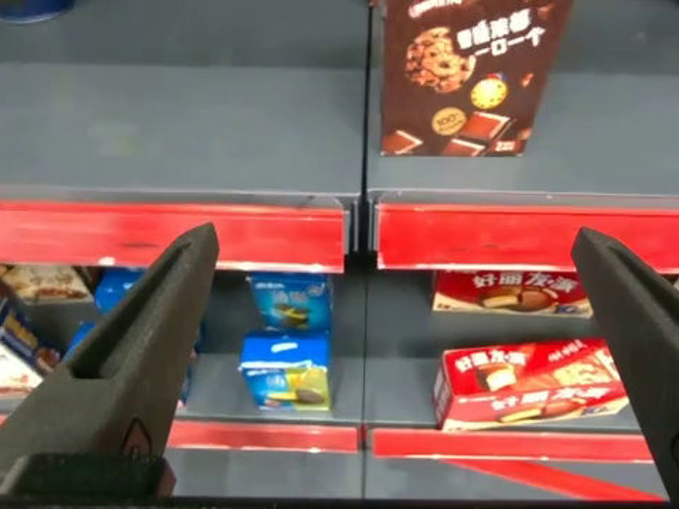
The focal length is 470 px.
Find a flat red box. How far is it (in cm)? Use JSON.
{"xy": [536, 385], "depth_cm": 52.4}
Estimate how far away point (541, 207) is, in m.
0.292
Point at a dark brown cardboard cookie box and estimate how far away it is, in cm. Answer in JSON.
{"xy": [464, 71], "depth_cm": 26.2}
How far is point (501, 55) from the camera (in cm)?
25.7
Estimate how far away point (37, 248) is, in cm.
28.7
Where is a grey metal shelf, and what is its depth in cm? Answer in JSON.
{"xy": [142, 127], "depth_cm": 31.8}
